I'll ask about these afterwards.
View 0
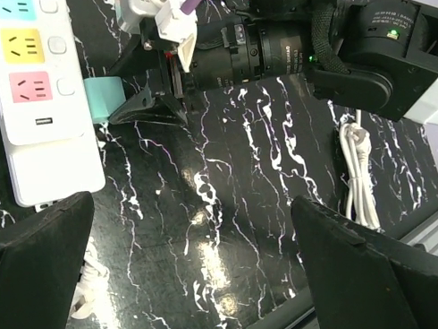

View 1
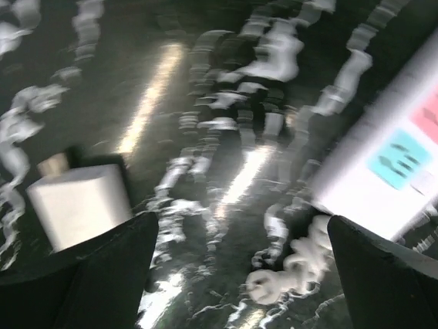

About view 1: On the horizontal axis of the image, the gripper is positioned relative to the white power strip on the left.
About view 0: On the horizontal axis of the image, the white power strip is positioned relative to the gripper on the left.
